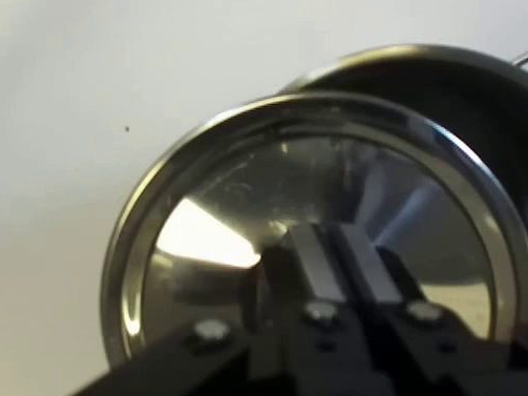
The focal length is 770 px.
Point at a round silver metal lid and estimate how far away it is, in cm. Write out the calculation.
Position in the image: (328, 158)
Edge pixels: (113, 234), (514, 208)
Apparent span = √((514 - 113)² + (234 - 208)²) = 402 px
Real span ≈ 9.3 cm
Distance = focal length × real span / apparent span = 770 × 9.3 / 402 = 17.8 cm
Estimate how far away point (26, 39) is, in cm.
26.0
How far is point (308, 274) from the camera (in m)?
0.15
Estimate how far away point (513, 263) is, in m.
0.18
